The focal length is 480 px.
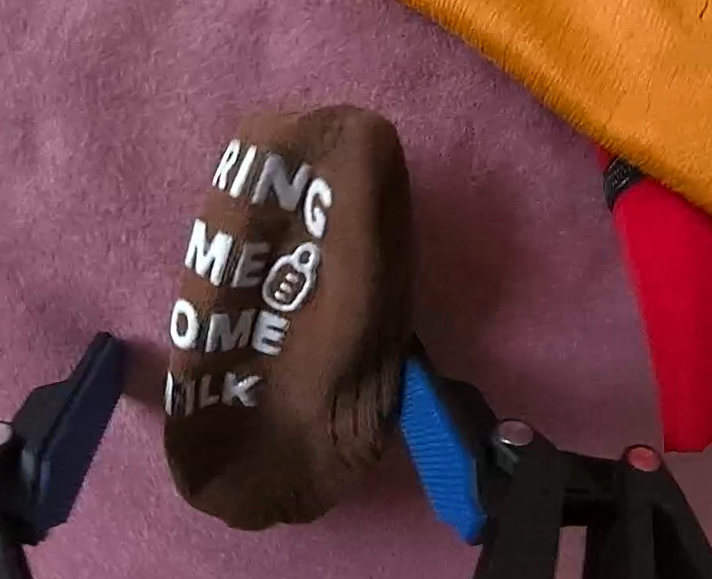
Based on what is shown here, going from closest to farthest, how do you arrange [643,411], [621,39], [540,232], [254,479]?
[621,39]
[254,479]
[540,232]
[643,411]

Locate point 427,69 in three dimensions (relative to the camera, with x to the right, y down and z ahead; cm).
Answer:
(2.0, -5.3, 11.0)

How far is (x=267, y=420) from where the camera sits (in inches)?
4.17

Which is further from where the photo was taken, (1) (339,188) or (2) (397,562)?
(2) (397,562)

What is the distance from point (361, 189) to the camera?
3.27 inches

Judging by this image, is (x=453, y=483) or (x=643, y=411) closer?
(x=453, y=483)

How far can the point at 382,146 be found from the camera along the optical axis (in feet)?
0.268

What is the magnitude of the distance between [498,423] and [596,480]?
0.078ft

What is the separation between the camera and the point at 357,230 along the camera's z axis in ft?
0.283

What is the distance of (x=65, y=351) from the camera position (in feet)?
0.328

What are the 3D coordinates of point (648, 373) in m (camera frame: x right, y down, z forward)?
(0.110, 0.034, 0.154)

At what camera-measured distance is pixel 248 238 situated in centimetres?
8.7

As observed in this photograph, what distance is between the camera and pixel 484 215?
0.397 feet

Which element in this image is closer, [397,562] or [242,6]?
[242,6]

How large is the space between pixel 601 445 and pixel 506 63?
13.6cm

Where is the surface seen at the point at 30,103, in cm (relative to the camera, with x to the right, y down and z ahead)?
(-7.3, -4.1, 8.5)

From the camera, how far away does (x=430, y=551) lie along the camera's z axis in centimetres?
14.2

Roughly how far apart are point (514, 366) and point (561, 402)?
0.027 meters

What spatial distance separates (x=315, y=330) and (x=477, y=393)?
0.037 meters

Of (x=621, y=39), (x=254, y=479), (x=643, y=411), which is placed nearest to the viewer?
(x=621, y=39)

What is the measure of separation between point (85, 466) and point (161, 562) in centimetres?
6.0

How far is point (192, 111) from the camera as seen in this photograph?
0.316 feet

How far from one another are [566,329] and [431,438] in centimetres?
6.7
